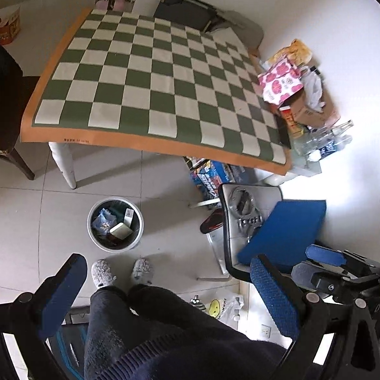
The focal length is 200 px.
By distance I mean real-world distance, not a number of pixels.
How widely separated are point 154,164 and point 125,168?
181mm

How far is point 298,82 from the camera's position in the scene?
598 millimetres

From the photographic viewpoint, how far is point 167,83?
0.53m

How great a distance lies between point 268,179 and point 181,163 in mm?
572

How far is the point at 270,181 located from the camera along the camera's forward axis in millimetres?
1086

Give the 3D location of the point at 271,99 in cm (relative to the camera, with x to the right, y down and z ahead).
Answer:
(35.0, -37.6, 72.8)

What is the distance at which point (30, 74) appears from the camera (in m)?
0.94

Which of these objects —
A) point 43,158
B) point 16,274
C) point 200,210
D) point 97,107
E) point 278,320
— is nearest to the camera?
point 278,320

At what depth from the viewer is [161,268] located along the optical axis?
1070 mm

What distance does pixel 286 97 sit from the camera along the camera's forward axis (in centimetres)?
66.9

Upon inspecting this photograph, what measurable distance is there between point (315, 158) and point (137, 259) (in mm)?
1031

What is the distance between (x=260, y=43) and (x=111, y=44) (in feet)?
4.08

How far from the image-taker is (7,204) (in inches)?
29.47

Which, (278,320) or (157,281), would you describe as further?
(157,281)

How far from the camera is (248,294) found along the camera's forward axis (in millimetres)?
1195

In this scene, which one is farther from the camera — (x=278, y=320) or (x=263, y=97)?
(x=263, y=97)

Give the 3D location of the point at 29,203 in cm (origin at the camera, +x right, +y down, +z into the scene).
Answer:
(-86.1, 6.5, 81.8)
